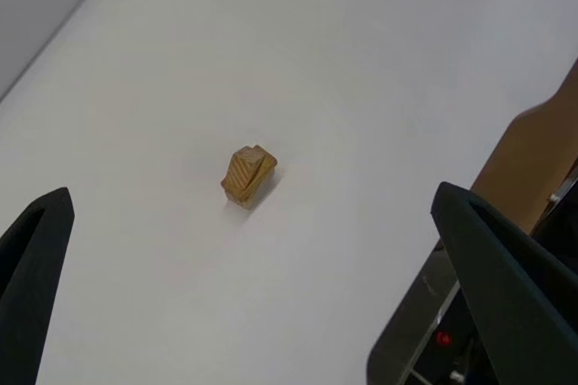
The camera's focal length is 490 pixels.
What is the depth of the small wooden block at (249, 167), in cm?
53.0
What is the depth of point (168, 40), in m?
0.65
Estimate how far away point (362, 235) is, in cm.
53.6
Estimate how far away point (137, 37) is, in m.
0.66
